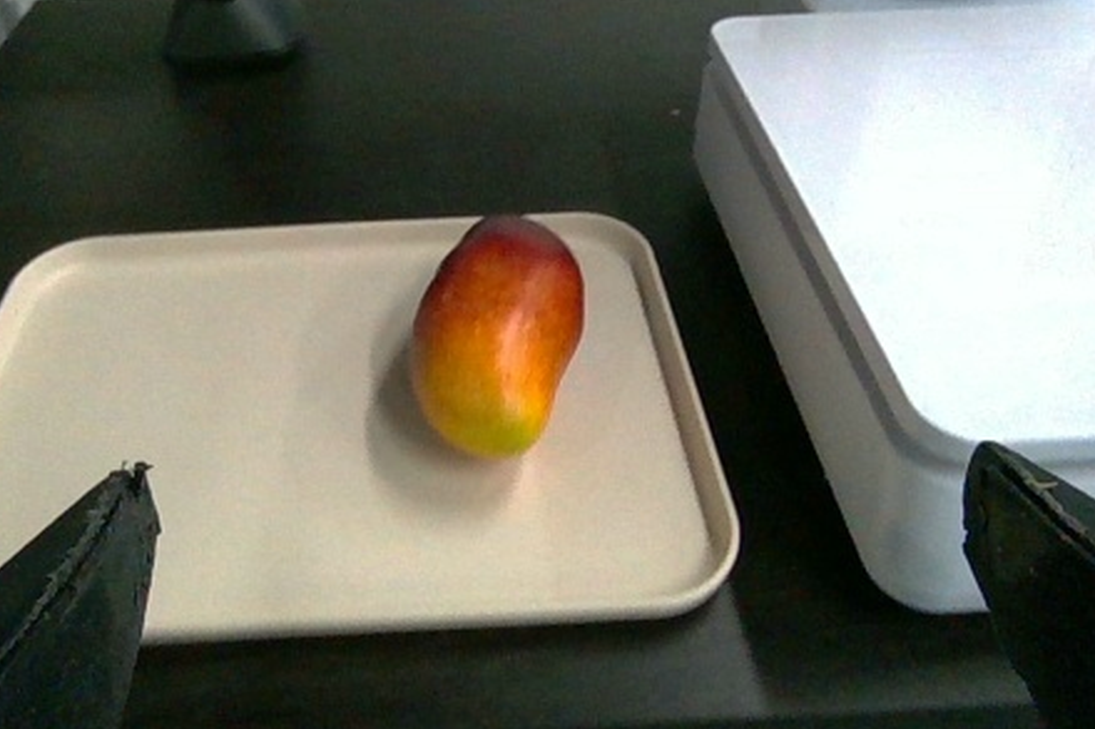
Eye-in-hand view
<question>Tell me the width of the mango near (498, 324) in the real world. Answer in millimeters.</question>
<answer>62 millimeters</answer>
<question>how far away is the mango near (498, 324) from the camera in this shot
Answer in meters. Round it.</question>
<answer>0.37 meters</answer>
